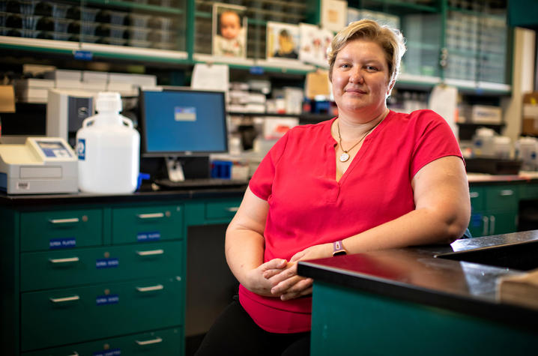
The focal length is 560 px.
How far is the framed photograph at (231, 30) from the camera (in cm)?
407.8
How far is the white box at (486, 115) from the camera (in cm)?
586.7
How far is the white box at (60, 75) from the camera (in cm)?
334.4
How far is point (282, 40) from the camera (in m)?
4.293
